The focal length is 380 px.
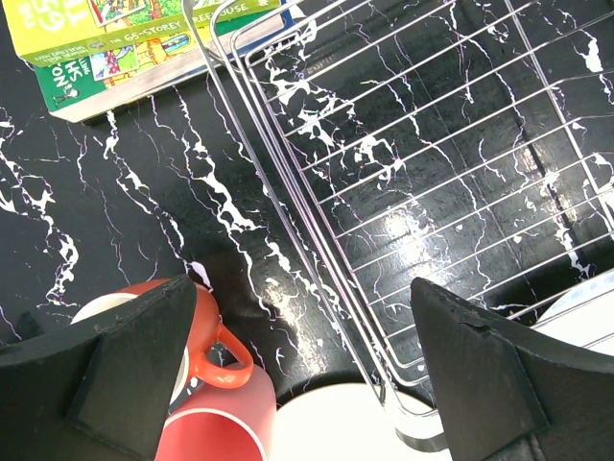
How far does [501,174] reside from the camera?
30.9 centimetres

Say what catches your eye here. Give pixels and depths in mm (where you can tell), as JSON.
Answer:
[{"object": "green book", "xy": [143, 38], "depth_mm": 280}, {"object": "silver wire dish rack", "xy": [433, 163]}, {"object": "handle", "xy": [232, 344], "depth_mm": 296}]

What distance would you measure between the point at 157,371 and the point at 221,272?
22.3 cm

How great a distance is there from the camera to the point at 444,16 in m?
0.30

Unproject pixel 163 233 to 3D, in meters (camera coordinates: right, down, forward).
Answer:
(-0.129, 0.000, 0.333)

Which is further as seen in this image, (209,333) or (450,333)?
(209,333)

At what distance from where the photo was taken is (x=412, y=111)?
31.0 centimetres

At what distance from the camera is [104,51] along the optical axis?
288 millimetres

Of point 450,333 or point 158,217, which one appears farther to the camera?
point 158,217

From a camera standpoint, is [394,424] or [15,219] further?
[15,219]

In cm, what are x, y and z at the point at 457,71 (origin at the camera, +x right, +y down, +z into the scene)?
(12.3, -13.4, 30.6)

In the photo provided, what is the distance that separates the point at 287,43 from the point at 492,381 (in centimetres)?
30.5

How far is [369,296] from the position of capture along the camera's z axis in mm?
324

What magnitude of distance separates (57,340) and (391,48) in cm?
31.4

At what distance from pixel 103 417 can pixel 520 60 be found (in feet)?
1.18

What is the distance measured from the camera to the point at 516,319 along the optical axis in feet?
1.04

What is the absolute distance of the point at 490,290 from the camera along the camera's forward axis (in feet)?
1.04

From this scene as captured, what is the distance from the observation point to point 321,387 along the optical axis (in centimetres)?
33.1
